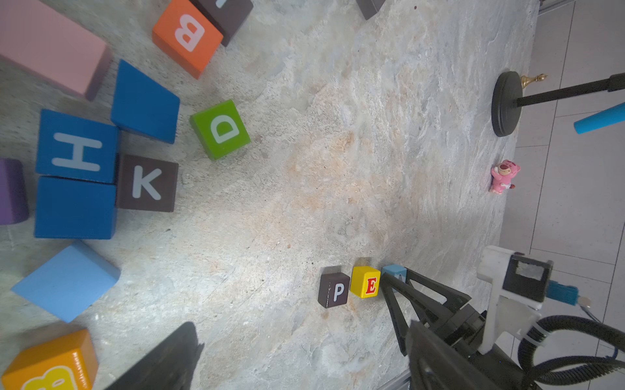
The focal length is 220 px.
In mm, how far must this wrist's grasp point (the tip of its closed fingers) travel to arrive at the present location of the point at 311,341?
165

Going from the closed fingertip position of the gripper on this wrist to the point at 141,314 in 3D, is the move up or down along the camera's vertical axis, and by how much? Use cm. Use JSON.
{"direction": "down", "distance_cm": 1.8}

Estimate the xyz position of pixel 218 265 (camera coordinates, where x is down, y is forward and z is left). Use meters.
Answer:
(0.044, 0.171, 0.067)

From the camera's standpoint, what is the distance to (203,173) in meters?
0.157

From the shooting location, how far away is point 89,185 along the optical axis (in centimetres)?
11.5

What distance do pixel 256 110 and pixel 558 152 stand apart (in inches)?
29.80

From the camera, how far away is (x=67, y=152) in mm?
109

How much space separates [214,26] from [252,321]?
0.213m

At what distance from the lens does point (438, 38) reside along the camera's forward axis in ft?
0.967

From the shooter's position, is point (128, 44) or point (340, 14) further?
point (340, 14)

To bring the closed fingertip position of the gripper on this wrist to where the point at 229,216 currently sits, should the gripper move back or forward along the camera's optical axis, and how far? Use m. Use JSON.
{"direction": "forward", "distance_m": 0.076}

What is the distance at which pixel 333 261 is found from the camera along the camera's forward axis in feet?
0.783

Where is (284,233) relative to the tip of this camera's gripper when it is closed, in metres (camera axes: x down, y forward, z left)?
(-0.026, 0.105, 0.018)

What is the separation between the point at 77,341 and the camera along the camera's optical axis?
123 mm

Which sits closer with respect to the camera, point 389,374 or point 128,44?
point 128,44

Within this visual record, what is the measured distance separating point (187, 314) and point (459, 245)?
459 millimetres

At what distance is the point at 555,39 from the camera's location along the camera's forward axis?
53.8 centimetres

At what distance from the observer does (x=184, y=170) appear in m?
0.150

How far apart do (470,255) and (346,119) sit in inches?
16.49

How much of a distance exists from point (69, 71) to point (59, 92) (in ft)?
0.060

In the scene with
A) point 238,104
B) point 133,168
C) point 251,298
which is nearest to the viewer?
point 133,168

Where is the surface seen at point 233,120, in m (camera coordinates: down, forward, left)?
(-0.055, 0.150, 0.048)

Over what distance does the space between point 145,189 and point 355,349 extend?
0.284m

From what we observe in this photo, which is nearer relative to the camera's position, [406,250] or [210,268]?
[210,268]

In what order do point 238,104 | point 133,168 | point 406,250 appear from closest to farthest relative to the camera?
point 133,168 → point 238,104 → point 406,250

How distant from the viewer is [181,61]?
13.7 cm

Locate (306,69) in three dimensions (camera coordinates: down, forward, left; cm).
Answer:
(-11.2, 19.2, -0.2)
